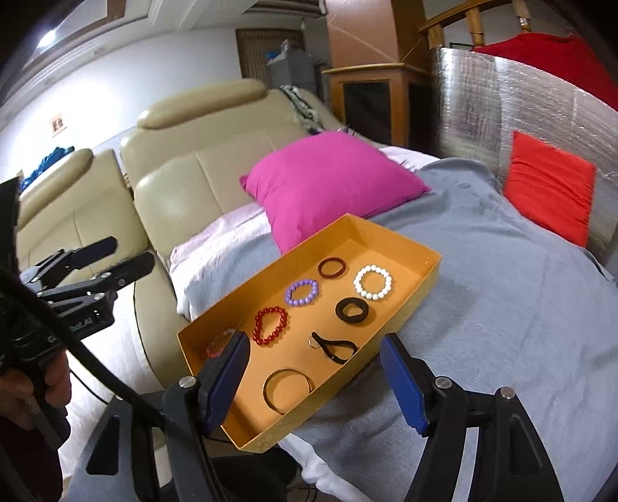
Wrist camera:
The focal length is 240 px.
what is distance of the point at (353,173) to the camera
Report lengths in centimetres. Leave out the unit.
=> 49
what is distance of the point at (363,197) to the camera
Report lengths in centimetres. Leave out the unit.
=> 47
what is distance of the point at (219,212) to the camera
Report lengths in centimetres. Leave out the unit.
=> 63
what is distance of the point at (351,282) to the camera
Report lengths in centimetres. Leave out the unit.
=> 38
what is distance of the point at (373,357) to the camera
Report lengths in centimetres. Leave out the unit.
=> 28
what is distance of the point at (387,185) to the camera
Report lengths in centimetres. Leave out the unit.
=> 49
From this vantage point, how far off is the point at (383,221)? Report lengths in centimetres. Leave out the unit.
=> 50
